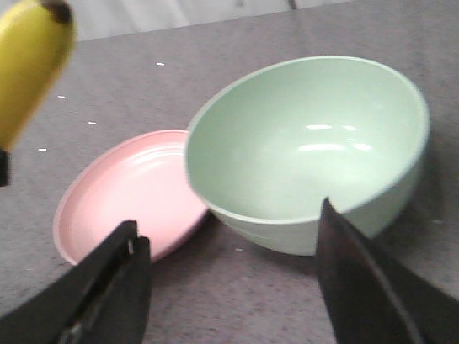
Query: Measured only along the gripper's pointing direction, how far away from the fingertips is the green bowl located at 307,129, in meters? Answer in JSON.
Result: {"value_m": 0.307}
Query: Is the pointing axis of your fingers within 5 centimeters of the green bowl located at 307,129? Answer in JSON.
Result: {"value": false}
